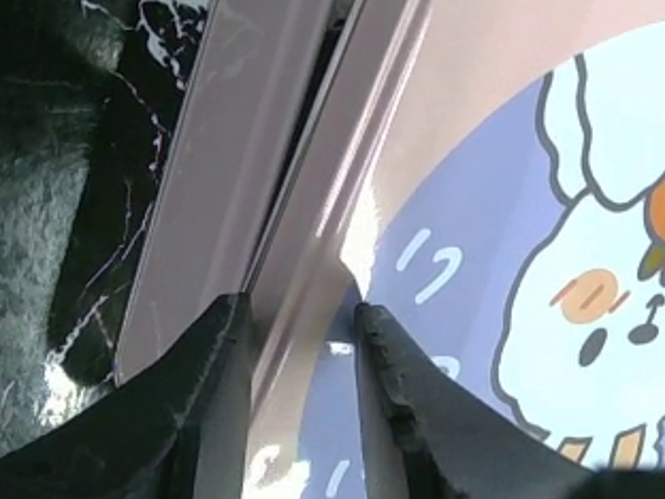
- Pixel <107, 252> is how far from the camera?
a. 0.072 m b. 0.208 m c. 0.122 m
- b
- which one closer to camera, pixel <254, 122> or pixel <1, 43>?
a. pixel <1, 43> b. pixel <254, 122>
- b
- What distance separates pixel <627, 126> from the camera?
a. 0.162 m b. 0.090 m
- a
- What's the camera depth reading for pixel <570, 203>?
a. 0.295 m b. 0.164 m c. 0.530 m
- b
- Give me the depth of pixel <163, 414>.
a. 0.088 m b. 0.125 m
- a
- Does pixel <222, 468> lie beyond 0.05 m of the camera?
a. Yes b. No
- a
